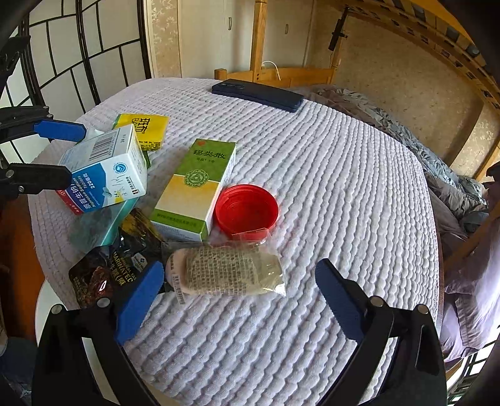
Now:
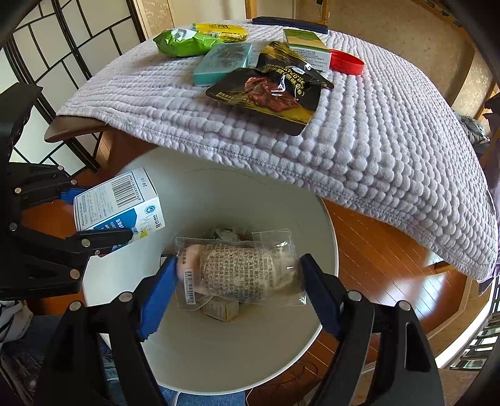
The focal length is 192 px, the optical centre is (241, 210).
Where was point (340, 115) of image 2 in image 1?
[165, 334]
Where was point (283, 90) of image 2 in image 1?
hidden
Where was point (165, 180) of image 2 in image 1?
hidden
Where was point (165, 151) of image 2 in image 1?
hidden
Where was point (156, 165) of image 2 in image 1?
hidden
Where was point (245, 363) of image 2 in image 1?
out of view
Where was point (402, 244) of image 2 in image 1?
hidden
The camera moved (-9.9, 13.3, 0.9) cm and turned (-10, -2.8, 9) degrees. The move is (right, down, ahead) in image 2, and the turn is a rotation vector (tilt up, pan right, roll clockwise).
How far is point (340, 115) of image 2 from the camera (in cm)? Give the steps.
Match in image 1: (165, 334)
Lens distortion: too large to triangulate
Depth by eye ≈ 10.5 cm
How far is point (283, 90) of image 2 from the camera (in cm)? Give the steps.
Match in image 1: hidden, so can't triangulate
Depth by eye ≈ 10.5 cm
